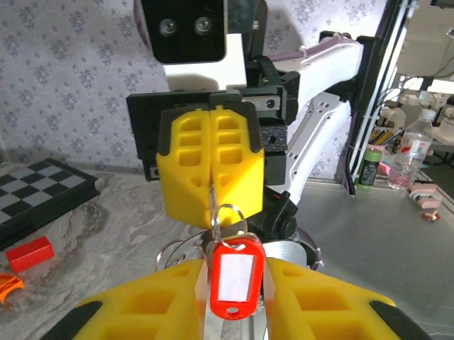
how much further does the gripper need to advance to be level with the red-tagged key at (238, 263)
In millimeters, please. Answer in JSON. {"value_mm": 19}
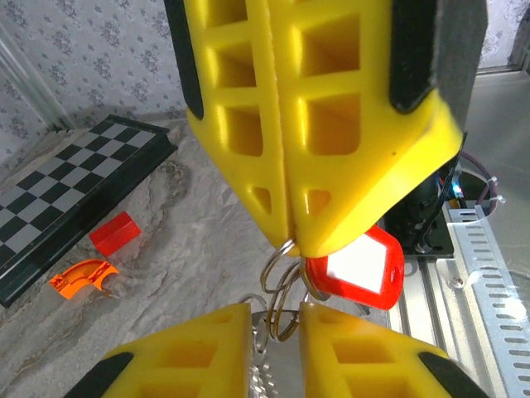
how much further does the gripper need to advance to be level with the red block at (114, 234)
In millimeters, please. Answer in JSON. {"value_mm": 316}
